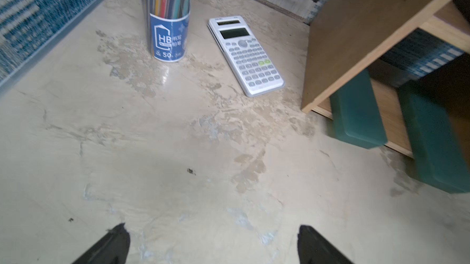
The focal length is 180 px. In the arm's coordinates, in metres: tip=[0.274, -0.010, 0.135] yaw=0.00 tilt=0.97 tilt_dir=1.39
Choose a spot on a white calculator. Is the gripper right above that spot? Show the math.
White calculator: pixel (256, 72)
Spot straight below the gripper: (189, 232)
Offset right in the image ~ 0.096 m
Offset up in the image ~ 0.225 m
Image right, in the arm's axes = (cos(yaw), sin(yaw)) = (cos(0.00), sin(0.00)) = (1.000, 0.000)
Image up, in the arm's axes = (-sin(yaw), cos(yaw)) = (0.000, 1.000)
Move = offset right * image right + offset up * image up = 0.096 * (1.000, 0.000) + 0.225 * (0.000, 1.000) = (0.096, 0.225) m
Goal = tip + move = (0.274, -0.010) + (0.096, 0.225) = (0.370, 0.215) m
Distance to move = sqrt(0.096**2 + 0.225**2) = 0.245 m
Lined up (within 0.02 m)? 0.245 >= 0.02, so no
